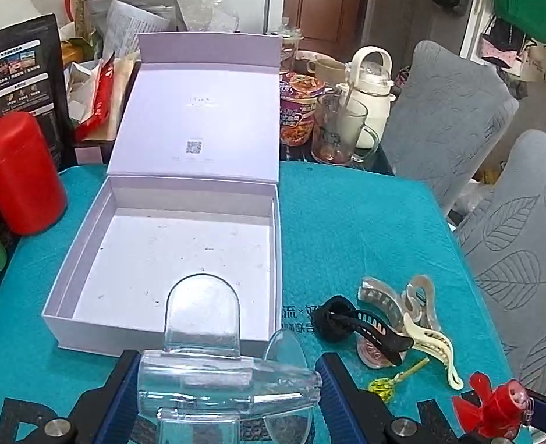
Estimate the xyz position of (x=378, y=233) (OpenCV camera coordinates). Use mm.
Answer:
(147, 13, 486)

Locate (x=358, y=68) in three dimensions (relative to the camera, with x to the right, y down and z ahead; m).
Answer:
(0.155, -0.272, 0.580)

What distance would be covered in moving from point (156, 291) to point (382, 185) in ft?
1.253

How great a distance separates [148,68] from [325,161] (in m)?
0.332

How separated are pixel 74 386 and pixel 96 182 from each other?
32.1cm

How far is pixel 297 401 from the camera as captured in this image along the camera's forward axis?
10.2 cm

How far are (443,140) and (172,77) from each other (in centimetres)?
63.0

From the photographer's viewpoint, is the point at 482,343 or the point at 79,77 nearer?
the point at 482,343

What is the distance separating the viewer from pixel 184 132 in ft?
1.532

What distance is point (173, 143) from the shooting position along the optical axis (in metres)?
0.457

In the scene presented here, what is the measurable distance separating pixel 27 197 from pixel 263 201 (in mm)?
311

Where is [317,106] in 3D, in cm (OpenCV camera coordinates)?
(7.9, -19.8, 58.7)

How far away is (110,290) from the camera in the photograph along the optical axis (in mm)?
363

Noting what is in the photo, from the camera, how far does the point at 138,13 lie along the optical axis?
55.3cm

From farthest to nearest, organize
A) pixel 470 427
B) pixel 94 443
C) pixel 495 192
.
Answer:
pixel 495 192, pixel 470 427, pixel 94 443

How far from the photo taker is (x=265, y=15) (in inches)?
38.88

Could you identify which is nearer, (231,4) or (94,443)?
(94,443)

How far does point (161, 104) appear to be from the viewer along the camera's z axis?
1.592 feet

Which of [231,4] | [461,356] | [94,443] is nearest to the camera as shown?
[94,443]

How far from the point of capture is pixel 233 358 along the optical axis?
10.4cm

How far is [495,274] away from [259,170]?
1.371 ft

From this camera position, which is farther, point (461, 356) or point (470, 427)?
point (461, 356)

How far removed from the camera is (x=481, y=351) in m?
0.362
